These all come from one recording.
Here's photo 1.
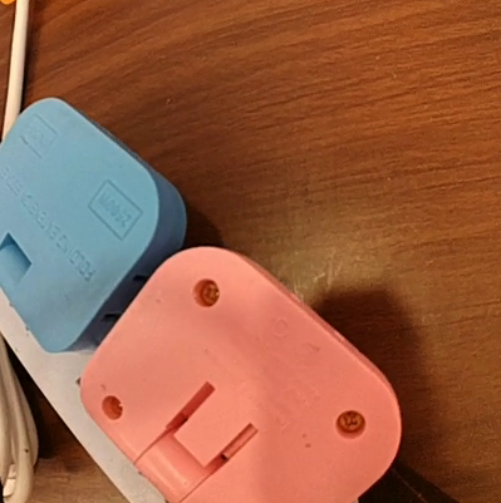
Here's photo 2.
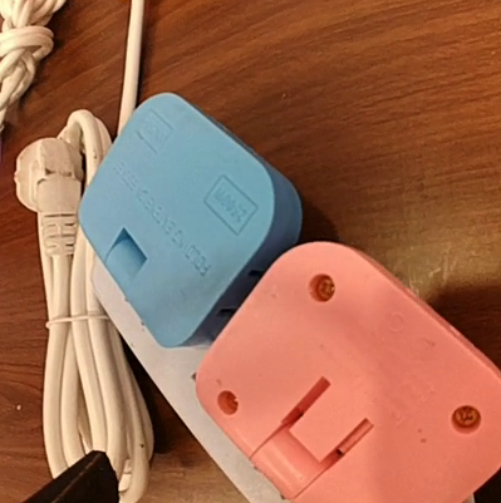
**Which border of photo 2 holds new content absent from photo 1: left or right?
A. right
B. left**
B

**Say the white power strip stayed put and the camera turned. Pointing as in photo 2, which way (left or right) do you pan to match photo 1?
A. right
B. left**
A

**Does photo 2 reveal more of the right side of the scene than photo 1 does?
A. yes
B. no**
B

